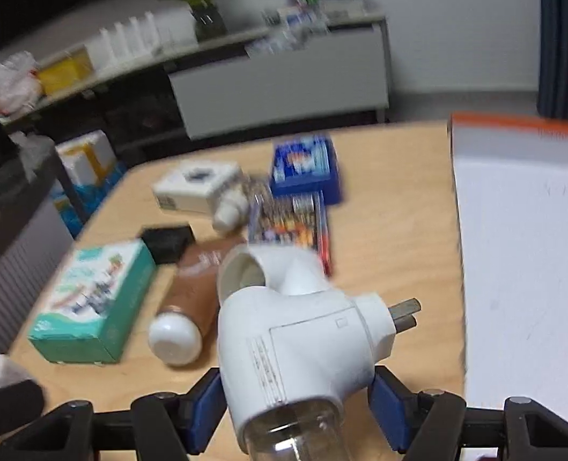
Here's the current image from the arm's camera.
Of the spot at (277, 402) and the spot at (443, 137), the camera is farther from the spot at (443, 137).
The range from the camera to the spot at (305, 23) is 106.4 cm.
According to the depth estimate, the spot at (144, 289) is 29.4 cm from the camera.
